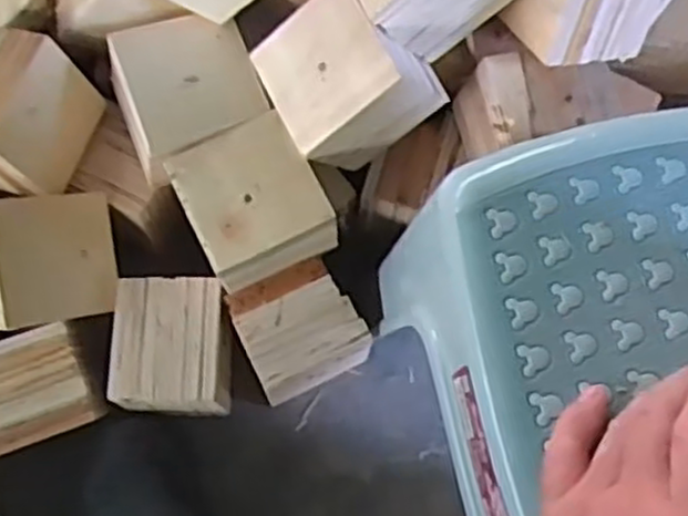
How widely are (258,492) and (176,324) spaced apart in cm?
15.0

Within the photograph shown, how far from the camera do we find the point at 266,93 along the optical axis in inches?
24.39

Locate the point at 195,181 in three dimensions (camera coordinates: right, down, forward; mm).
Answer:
(-106, -55, 604)

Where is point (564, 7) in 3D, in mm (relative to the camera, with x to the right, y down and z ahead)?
(148, -168, 570)

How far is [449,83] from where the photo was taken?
25.32 inches

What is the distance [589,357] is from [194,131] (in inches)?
12.63

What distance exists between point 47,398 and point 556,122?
42.9 cm

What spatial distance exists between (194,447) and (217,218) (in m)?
0.192

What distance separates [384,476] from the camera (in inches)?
28.01

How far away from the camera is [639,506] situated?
0.333 meters

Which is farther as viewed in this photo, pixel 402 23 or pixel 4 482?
pixel 4 482

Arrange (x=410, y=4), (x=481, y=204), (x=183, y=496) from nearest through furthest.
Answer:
(x=481, y=204)
(x=410, y=4)
(x=183, y=496)

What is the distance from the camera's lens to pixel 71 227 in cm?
64.7

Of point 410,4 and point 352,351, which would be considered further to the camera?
point 352,351

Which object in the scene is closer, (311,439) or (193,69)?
(193,69)

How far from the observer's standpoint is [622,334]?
16.52 inches

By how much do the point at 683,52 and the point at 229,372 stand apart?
1.526 feet

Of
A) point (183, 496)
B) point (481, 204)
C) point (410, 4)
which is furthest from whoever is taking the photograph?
point (183, 496)

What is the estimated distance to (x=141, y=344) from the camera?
634mm

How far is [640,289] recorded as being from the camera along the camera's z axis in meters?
0.427

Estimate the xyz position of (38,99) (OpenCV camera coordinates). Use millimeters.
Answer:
(-221, -115, 608)

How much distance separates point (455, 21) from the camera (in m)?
0.605

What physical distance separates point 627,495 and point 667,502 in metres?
0.017
